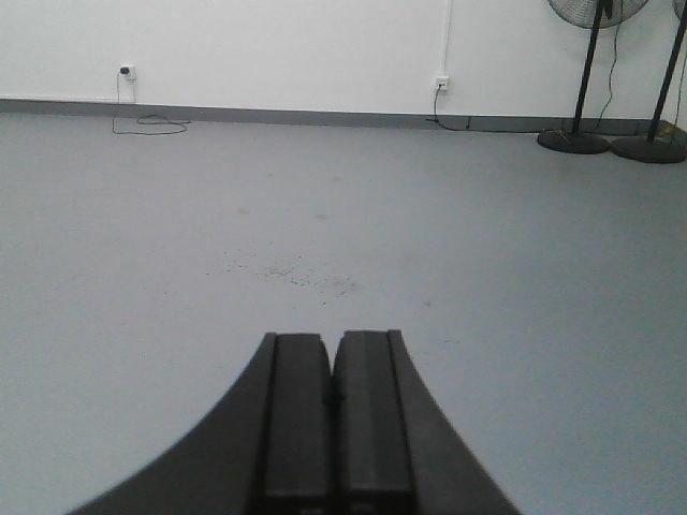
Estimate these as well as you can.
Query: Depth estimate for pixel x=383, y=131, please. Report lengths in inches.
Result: ~135.4 inches
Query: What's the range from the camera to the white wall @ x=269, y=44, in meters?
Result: ~3.371 meters
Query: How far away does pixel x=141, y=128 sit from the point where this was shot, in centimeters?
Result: ~341.8 centimeters
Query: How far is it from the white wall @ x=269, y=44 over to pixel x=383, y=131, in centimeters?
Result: ~90.6 centimeters
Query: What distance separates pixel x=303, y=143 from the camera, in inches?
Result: ~126.2 inches
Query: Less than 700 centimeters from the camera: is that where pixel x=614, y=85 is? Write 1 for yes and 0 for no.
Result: 1
